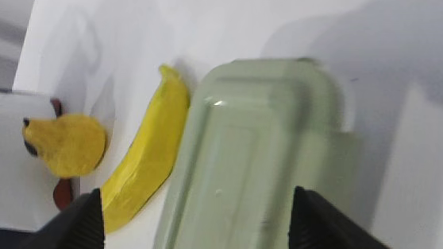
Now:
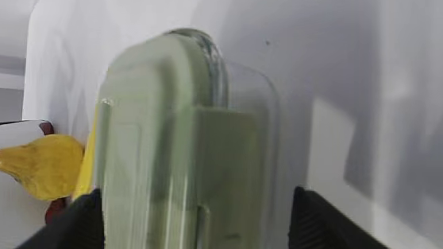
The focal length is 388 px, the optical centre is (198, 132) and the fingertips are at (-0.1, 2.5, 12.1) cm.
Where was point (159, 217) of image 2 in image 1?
[277, 211]
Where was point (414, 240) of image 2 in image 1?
out of view
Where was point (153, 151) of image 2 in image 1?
[278, 156]
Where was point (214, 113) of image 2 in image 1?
[340, 134]
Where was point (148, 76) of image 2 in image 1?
[275, 93]
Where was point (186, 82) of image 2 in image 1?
[321, 105]
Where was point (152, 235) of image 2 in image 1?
[268, 224]
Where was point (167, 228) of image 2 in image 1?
[283, 221]
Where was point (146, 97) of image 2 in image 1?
[272, 110]
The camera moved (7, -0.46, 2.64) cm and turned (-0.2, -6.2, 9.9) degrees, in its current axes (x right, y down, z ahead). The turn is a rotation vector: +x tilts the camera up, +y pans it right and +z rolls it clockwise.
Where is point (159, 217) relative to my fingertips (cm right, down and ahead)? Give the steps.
In image 1: (277, 211)
Lens distortion: small
With the camera's turn undone = (277, 211) rotated by (0.2, 6.2, -9.9) degrees = (334, 193)
Disparity in x = 334 - 159 = 175 px
Pixels from centre = 334 - 198 = 136 px
Depth = (focal length * move right - pixels from centre * move ahead) / disparity = (388 * 7 - 136 * 2.64) / 175 = (2716 - 359.04) / 175 = 2356.96 / 175 = 13.5 cm
Right of the camera = (x - centre x) * depth / focal length = (159 - 198) * 13.5 / 388 = -1.4 cm
Down from the camera = (y - centre y) * depth / focal length = (217 - 132) * 13.5 / 388 = 3.0 cm
From the fingertips = (right, down, depth) - fingertips = (-1.4, 3.0, 13.5) - (-0.1, 2.5, 12.1) = (-1.3, 0.5, 1.4) cm
Between the fingers? maybe
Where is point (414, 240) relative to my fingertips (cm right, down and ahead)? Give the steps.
In image 1: out of view, so can't triangulate
Estimated depth ~ 11.8 cm
Right of the camera = (x - centre x) * depth / focal length = (414 - 198) * 11.8 / 388 = 6.6 cm
Down from the camera = (y - centre y) * depth / focal length = (240 - 132) * 11.8 / 388 = 3.3 cm
From the fingertips = (right, down, depth) - fingertips = (6.6, 3.3, 11.8) - (-0.1, 2.5, 12.1) = (6.7, 0.8, -0.3) cm
Between the fingers? no
